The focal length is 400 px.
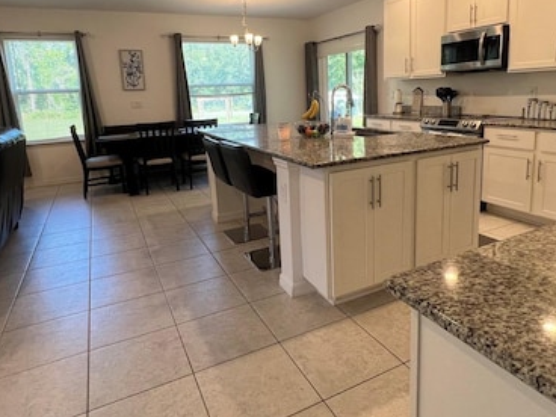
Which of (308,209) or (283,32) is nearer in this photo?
(308,209)

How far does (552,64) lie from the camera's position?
3114 mm

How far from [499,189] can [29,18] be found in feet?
20.5

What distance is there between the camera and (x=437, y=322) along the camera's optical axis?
681 millimetres

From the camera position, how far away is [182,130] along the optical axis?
18.0ft

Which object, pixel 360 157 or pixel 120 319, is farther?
pixel 120 319

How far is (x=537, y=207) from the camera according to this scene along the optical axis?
3.23 metres

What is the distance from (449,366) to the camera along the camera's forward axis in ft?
2.35

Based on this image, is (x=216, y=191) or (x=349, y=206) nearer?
(x=349, y=206)

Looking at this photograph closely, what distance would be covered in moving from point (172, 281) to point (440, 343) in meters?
2.33

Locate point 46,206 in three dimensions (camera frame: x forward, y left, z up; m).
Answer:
(4.96, 2.79, 0.07)

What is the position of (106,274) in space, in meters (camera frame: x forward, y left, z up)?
(3.00, 1.23, -0.45)

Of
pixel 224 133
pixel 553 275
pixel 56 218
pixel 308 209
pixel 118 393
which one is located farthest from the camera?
pixel 56 218

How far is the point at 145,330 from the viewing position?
90.5 inches

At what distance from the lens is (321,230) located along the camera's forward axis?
2.17 meters

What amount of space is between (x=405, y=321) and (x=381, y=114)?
389 cm

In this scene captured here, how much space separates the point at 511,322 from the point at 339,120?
2.50 meters

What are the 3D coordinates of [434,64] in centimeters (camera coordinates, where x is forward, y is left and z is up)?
(420, -177, 163)

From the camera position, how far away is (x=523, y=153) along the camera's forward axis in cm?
324

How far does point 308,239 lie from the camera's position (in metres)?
2.32

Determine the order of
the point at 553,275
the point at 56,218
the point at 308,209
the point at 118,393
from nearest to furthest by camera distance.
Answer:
the point at 553,275
the point at 118,393
the point at 308,209
the point at 56,218

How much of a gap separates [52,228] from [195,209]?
1395mm

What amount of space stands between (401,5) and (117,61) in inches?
164
